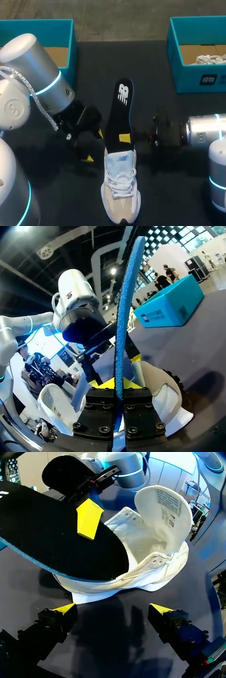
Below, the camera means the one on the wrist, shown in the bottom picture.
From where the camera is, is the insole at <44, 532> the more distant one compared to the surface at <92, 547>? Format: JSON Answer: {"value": false}
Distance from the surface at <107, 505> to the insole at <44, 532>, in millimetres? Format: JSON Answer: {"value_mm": 367}
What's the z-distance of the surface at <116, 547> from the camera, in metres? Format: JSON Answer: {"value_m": 0.123}
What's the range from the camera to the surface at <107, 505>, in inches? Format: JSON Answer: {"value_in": 13.9}
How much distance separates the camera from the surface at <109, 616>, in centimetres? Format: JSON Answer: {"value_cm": 16.2}
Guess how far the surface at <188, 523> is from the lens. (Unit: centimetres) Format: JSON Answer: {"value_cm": 6.9}
